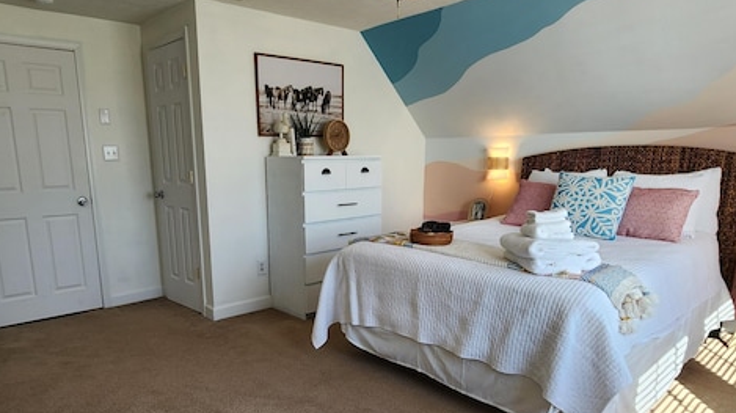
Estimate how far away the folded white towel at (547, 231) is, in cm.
230.7
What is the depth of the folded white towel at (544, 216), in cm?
234.2
